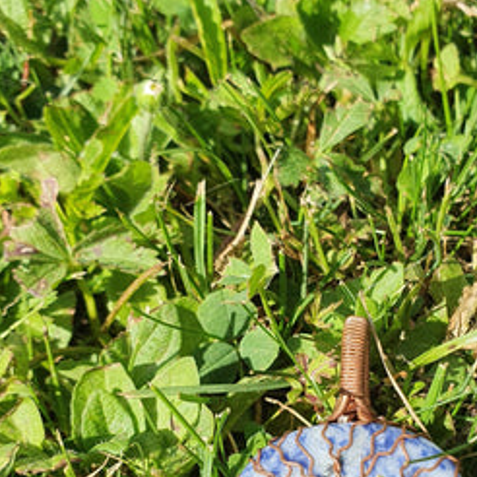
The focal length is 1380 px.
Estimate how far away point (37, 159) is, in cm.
26.1
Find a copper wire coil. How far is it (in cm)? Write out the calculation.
Position in the image: (355, 373)
Edges: (353, 419), (357, 317)
Size in the image = sqrt((357 - 353)**2 + (419 - 317)**2) = 102 px
Real size ~ 1.7 cm
Depth = focal length * real size / size in the image = 1380 * 1.7 / 102 = 23.0 cm
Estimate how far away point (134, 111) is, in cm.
26.5
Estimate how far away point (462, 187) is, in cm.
26.1
